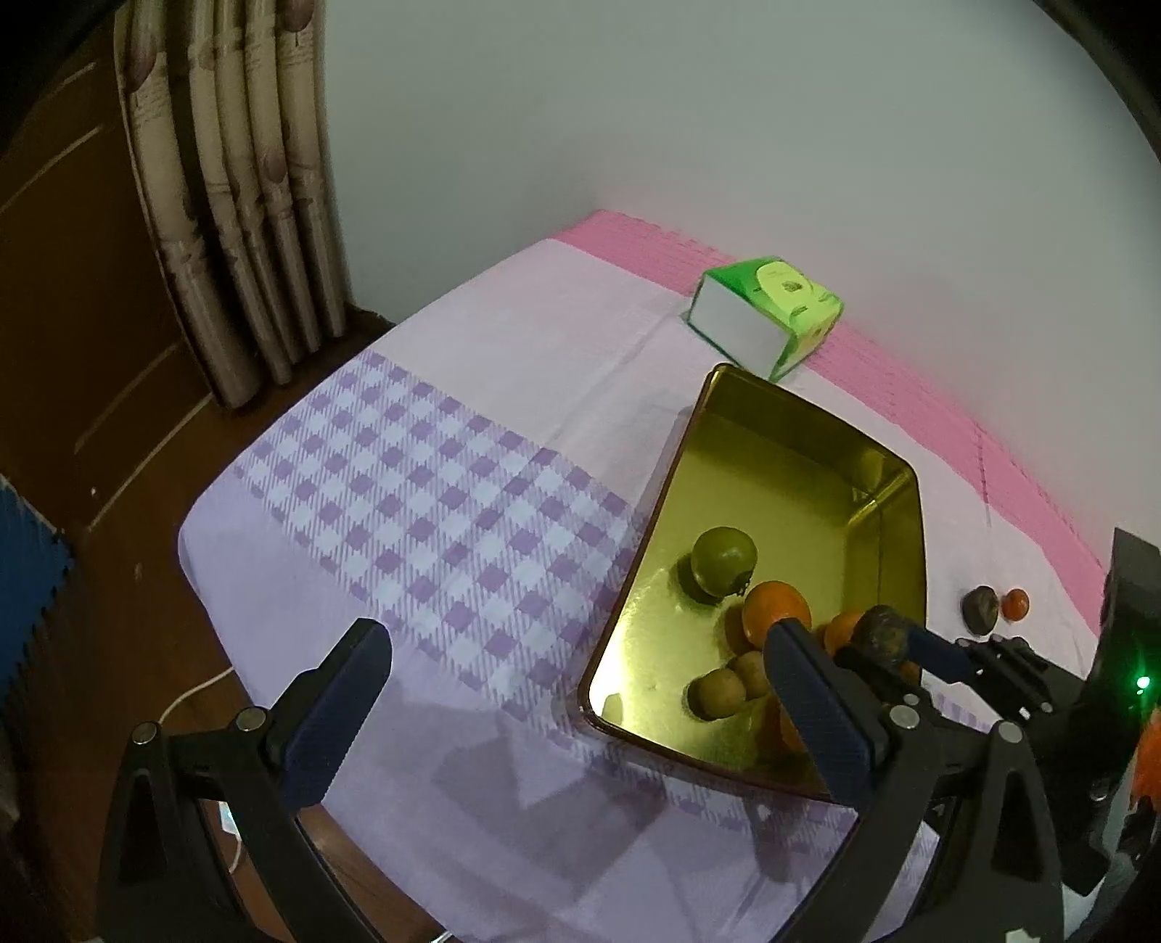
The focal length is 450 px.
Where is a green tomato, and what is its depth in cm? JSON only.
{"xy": [723, 558], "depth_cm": 21.7}
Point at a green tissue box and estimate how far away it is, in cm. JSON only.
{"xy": [755, 309], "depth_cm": 31.6}
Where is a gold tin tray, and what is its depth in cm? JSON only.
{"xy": [828, 505], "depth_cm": 28.7}
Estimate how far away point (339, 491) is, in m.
0.24
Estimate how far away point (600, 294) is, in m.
0.38
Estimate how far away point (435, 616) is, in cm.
21.1
